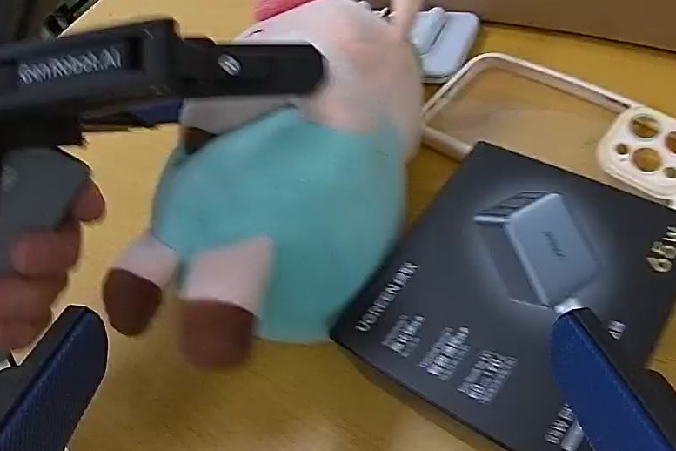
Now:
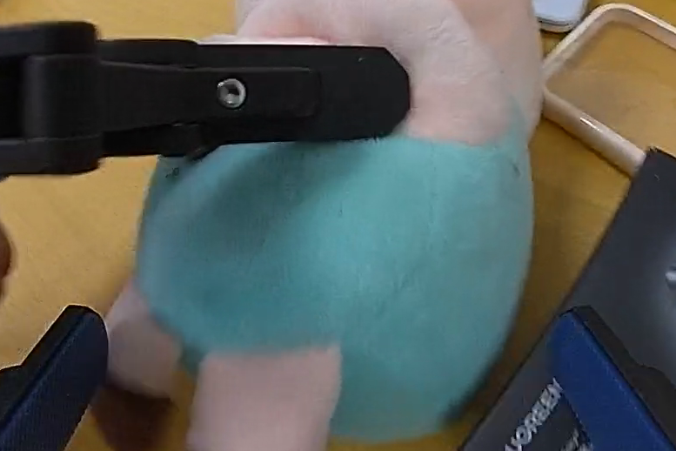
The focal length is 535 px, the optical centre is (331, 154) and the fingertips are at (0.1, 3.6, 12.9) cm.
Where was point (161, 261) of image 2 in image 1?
[168, 209]
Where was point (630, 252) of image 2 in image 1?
[453, 206]
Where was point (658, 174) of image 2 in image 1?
[480, 157]
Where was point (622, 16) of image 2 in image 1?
[492, 63]
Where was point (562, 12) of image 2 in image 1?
[443, 67]
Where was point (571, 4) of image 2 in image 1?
[450, 60]
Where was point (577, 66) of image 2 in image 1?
[453, 107]
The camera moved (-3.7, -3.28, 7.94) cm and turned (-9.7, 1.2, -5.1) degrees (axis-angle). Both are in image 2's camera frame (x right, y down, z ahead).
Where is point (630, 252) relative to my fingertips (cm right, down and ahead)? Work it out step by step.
Same point in image 1: (453, 206)
Lens distortion: too large to triangulate
Estimated depth ≈ 11.4 cm
Right of the camera ≈ 7.3 cm
Down from the camera ≈ 2.4 cm
From the fingertips = (right, down, depth) − fingertips = (7.3, 2.4, 11.4) − (0.1, 3.6, 12.9) = (7.2, -1.2, -1.5) cm
Would the fingertips close on that exact spot? no
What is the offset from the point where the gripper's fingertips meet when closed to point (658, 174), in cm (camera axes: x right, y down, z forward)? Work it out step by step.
Same point in image 1: (480, 157)
Lens distortion: too large to triangulate
Estimated depth ≈ 12.3 cm
Right of the camera ≈ 8.7 cm
Down from the camera ≈ 0.5 cm
From the fingertips = (right, down, depth) − fingertips = (8.7, 0.5, 12.3) − (0.1, 3.6, 12.9) = (8.6, -3.1, -0.6) cm
Would the fingertips close on that exact spot? no
